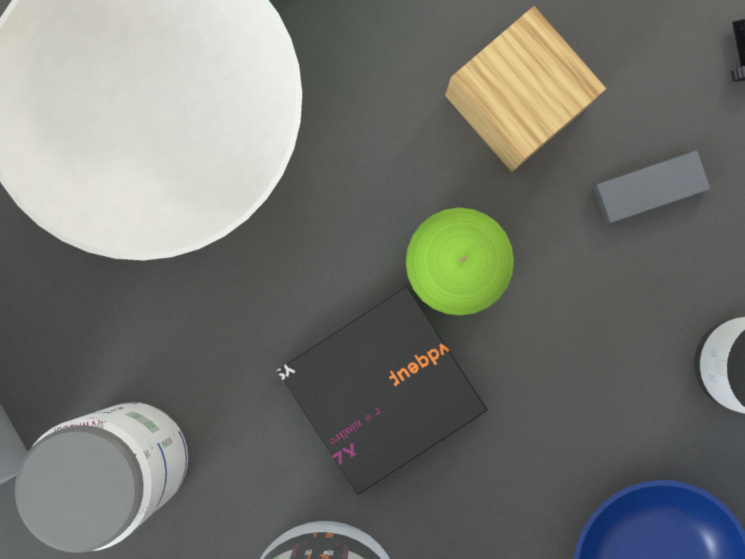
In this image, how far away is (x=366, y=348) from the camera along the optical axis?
0.75 meters

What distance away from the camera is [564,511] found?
0.77 meters

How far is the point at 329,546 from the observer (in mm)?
688

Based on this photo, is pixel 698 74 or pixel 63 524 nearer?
pixel 63 524

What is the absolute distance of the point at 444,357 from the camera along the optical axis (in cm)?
74.7

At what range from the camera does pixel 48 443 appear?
2.047ft

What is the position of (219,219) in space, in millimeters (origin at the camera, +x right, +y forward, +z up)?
(-86, 741, 34)

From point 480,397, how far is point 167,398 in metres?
0.18

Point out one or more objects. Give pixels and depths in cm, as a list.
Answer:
- jar (100, 476): 62.3 cm
- block (523, 89): 71.8 cm

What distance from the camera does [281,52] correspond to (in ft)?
2.40

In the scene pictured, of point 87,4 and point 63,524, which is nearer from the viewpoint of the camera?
point 63,524

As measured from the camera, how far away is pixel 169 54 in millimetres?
775

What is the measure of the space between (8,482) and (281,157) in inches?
9.93

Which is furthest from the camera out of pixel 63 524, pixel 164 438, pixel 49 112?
pixel 49 112

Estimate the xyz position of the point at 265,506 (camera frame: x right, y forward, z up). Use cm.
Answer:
(-6.2, 77.2, -13.3)

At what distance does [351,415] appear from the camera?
29.38 inches

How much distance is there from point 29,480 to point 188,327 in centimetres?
17.4

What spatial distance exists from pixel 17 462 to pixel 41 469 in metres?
0.13
